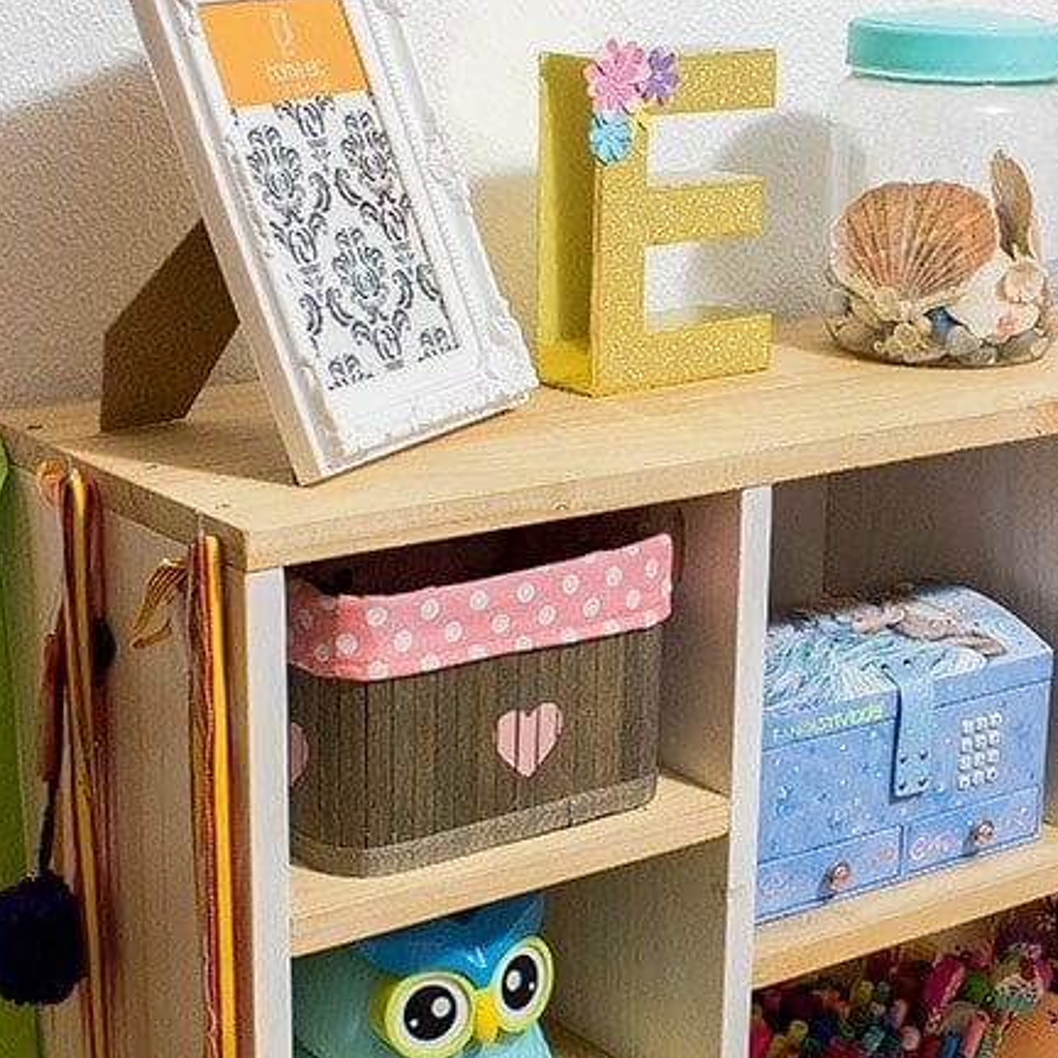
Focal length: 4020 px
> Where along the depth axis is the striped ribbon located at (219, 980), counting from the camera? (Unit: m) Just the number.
1.767
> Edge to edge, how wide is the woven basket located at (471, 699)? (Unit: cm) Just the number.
18.7
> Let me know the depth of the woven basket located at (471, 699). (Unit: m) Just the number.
1.837
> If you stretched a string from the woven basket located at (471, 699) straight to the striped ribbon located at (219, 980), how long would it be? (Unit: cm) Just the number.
17.8
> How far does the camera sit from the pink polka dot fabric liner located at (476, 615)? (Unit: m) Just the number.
1.821
